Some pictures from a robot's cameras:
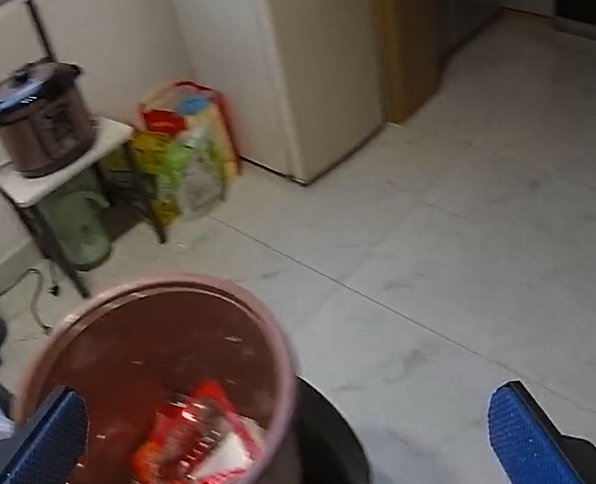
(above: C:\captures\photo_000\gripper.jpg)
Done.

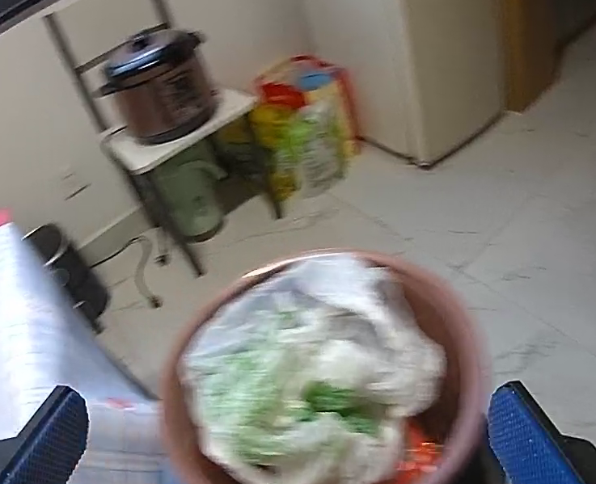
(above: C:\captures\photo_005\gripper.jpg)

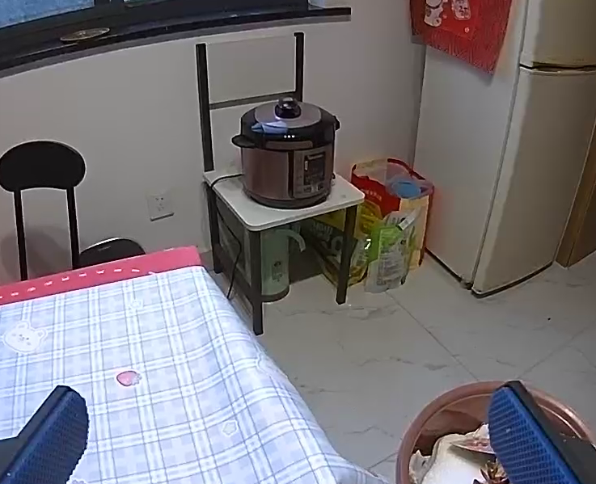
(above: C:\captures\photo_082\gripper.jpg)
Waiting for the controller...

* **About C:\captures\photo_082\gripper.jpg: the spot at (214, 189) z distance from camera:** 1.55 m
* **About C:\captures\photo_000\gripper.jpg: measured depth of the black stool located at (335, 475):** 0.57 m
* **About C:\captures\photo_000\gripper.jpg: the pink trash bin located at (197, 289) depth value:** 0.46 m
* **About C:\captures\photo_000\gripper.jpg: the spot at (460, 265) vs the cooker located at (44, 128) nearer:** the cooker located at (44, 128)
